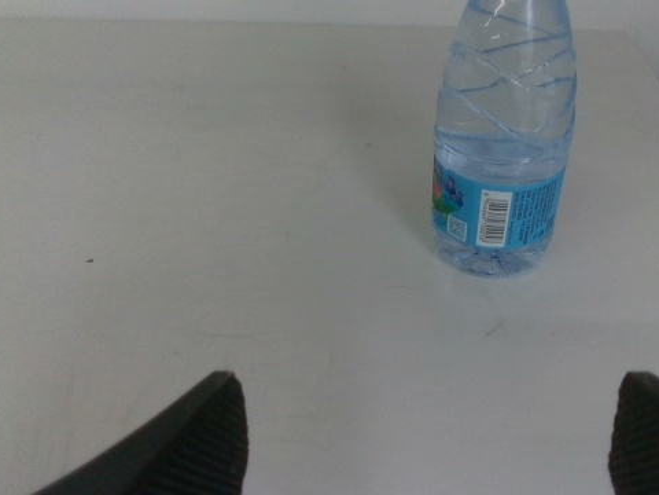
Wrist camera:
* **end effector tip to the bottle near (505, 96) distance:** 16.7 cm
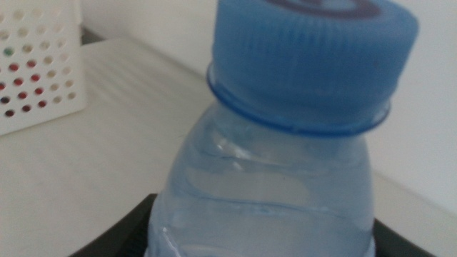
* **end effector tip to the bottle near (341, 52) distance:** 31.1 cm
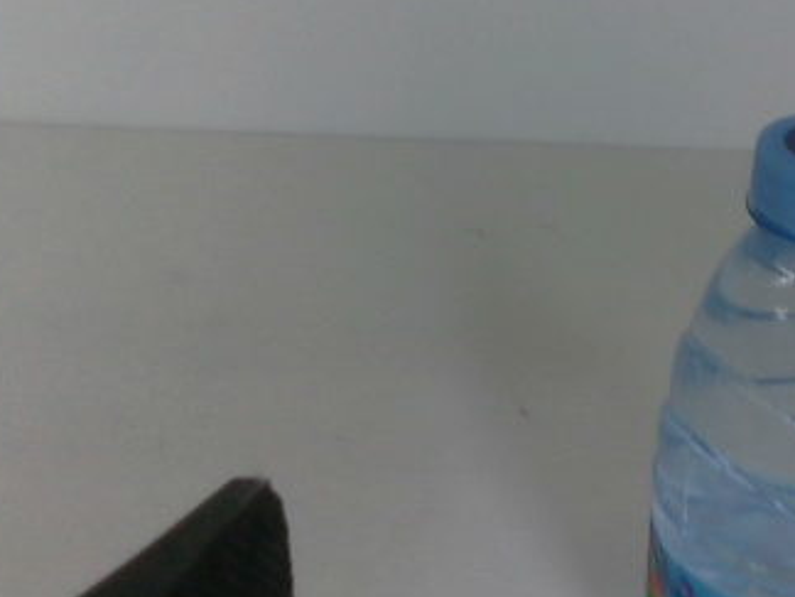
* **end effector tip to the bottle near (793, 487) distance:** 12.3 cm
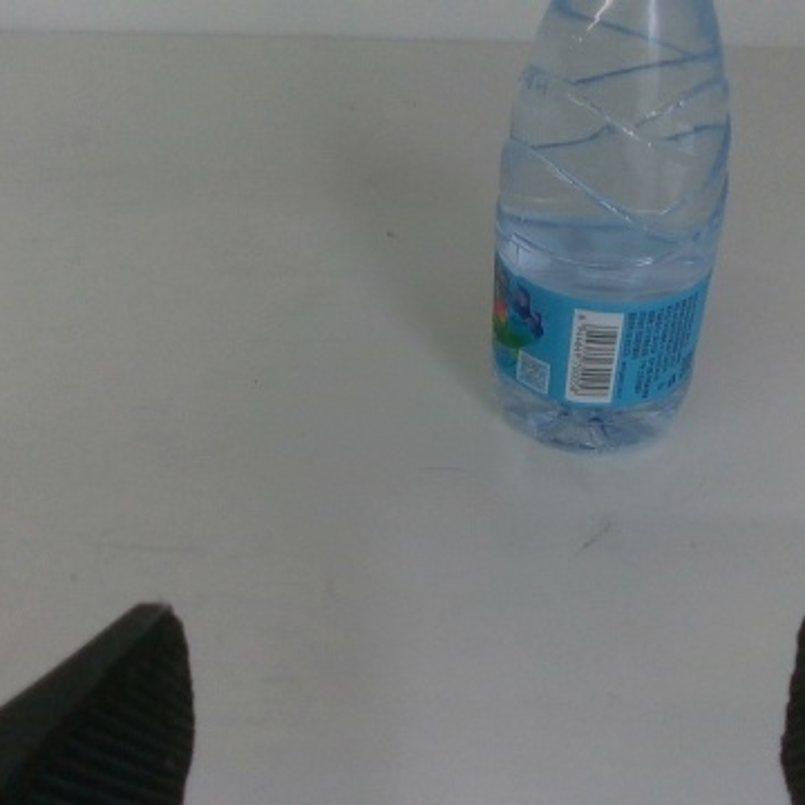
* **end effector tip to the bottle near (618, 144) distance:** 16.6 cm
